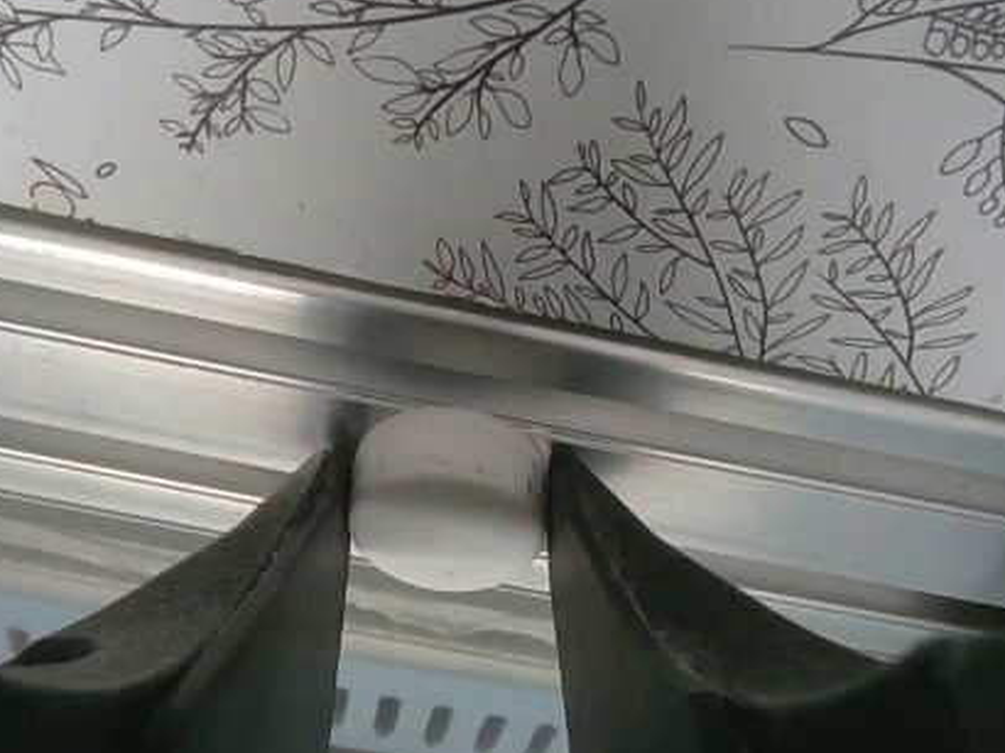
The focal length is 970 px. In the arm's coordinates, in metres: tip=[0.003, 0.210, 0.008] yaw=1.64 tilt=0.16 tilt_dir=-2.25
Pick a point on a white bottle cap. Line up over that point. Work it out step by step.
White bottle cap: pixel (452, 494)
Going straight down, the gripper lands at: (446, 475)
Error right in the picture: about 0.001 m
Error up in the picture: about 0.006 m
Picture right, in the arm's axes = (cos(yaw), sin(yaw)) = (cos(1.64), sin(1.64)) = (-0.069, 0.998)
Picture up, in the arm's axes = (-sin(yaw), cos(yaw)) = (-0.998, -0.069)
Move = error right * picture right + error up * picture up = 0.001 * (-0.069, 0.998) + 0.006 * (-0.998, -0.069) = (-0.006, 0.001) m
Goal = tip + move = (0.003, 0.210) + (-0.006, 0.001) = (-0.003, 0.211) m
Distance to move = sqrt((-0.006)^2 + 0.001^2) = 0.006 m
Already lined up (within 0.02 m)? 0.006 < 0.02, so yes
